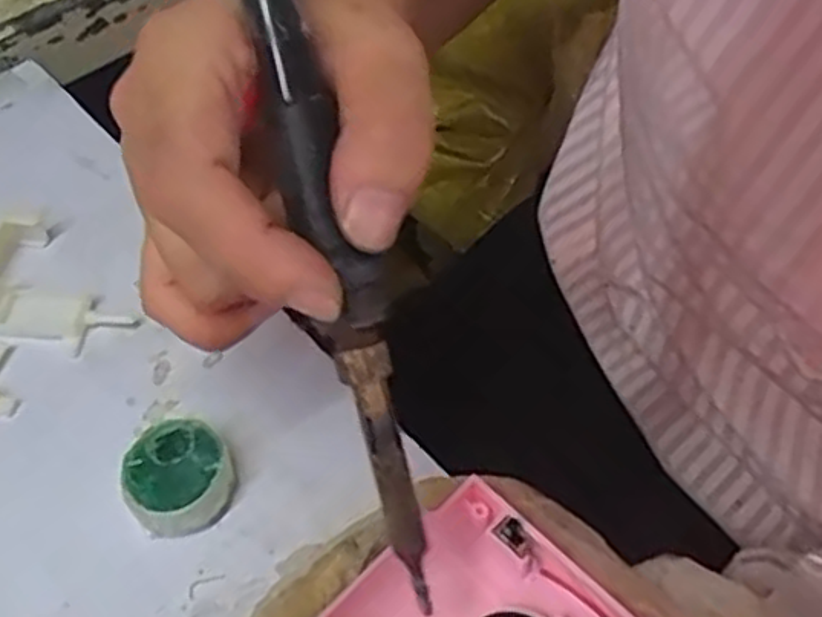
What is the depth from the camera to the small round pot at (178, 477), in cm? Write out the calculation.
Edges: (178, 418), (178, 538)
Physical size across the line of sight ≈ 3.8 cm
Apparent size = 538 - 418 = 120 px
Focal length ≈ 900 px
Distance = focal length · physical size / apparent size = 900 · 3.8 / 120 = 28.5 cm
